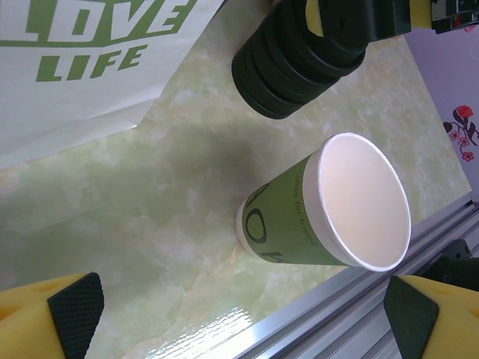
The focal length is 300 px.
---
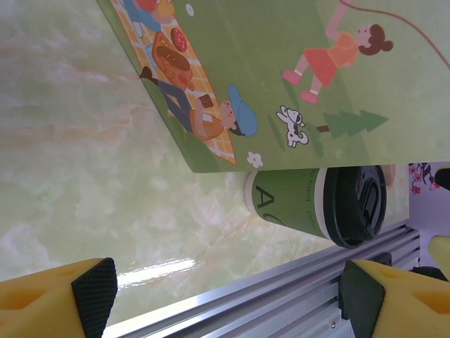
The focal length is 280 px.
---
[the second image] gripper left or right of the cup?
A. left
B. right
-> A
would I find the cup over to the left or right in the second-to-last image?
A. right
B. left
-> A
